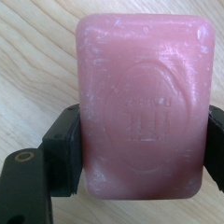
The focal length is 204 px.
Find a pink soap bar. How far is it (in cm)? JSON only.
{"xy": [145, 106], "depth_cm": 7.2}
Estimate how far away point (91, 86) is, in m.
0.07
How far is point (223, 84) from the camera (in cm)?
13.0
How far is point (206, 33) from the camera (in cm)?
6.7
